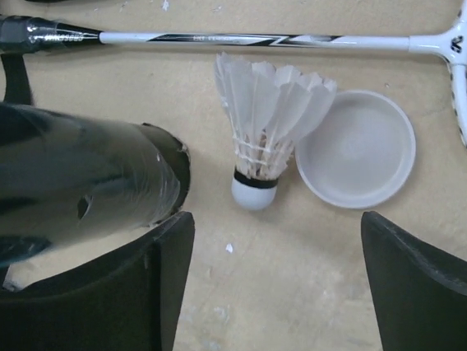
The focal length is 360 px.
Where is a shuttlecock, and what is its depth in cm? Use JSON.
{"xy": [275, 98], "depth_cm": 17.3}
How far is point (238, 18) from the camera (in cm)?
22.3
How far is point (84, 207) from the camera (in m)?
0.148
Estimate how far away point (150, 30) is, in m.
0.237
